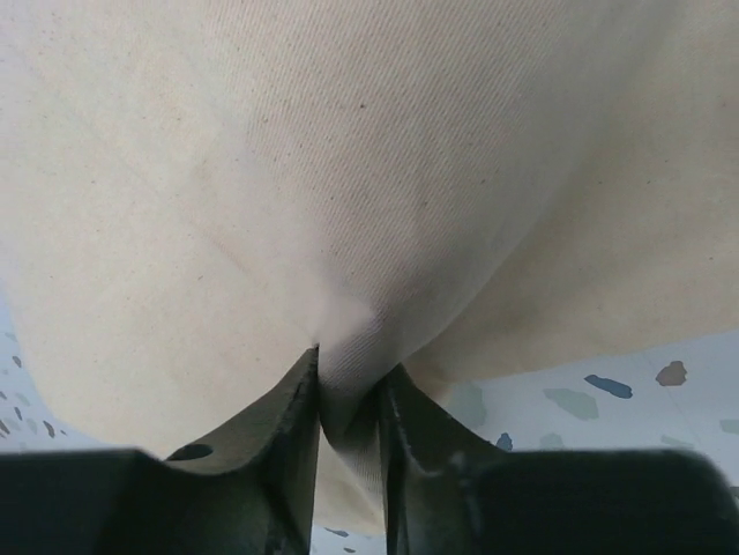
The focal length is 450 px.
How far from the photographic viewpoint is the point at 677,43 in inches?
3.86

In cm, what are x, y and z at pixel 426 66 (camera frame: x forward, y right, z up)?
(8.5, 0.9, 4.1)

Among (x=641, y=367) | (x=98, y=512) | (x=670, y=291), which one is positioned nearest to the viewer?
(x=98, y=512)

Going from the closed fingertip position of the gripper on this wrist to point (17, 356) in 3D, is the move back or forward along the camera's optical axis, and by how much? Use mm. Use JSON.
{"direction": "forward", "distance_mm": 171}

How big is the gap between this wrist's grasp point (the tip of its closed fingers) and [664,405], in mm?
111

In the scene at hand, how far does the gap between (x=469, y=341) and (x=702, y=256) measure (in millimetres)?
71

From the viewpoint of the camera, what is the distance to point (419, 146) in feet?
0.302

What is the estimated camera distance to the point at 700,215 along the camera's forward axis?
0.384 ft

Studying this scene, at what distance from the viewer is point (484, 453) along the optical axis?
6.9cm

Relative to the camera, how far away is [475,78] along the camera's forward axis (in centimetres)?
8.6

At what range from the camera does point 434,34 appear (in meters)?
0.083

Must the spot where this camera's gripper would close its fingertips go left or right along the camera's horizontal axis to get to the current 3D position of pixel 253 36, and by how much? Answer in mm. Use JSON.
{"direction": "left", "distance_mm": 19}

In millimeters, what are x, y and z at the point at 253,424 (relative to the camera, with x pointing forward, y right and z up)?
(87, -24, -28)

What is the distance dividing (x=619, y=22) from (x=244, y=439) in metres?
0.110

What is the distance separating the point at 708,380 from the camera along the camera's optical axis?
0.147 m

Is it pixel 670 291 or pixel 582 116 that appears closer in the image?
pixel 582 116

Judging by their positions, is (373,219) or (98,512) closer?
(98,512)

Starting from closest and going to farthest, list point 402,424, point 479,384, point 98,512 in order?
point 98,512, point 402,424, point 479,384

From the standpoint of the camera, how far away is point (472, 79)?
8.6cm

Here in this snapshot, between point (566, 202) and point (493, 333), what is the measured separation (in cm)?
5.0

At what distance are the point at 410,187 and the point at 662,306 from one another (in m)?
0.090

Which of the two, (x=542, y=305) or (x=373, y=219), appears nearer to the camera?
(x=373, y=219)

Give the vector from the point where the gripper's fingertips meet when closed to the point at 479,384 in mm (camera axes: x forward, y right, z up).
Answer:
(33, 50, -17)

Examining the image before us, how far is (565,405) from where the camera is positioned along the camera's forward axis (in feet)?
0.560

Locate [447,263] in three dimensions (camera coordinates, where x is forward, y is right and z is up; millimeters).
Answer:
(107, 17, 4)

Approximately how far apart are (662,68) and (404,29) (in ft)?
0.201
